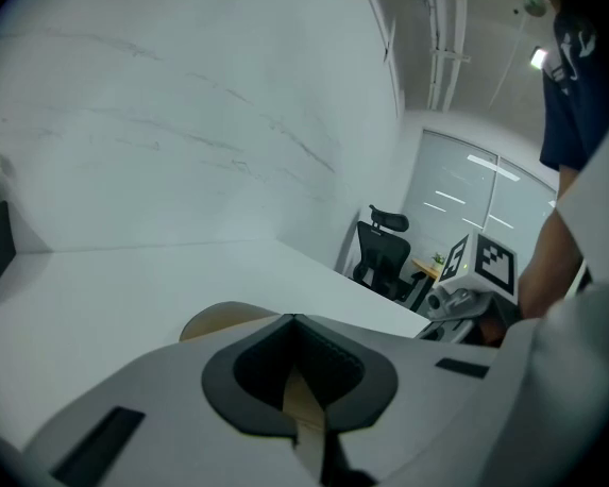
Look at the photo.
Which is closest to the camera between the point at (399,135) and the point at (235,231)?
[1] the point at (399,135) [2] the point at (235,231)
[2] the point at (235,231)
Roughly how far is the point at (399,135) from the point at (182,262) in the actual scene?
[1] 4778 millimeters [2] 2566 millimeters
[2] 2566 millimeters
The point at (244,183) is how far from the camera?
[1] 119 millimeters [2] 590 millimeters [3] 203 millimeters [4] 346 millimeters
[4] 346 millimeters
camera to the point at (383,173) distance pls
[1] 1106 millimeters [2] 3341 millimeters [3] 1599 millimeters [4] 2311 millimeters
[3] 1599 millimeters
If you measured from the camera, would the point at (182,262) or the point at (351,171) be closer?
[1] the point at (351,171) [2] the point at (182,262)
[2] the point at (182,262)
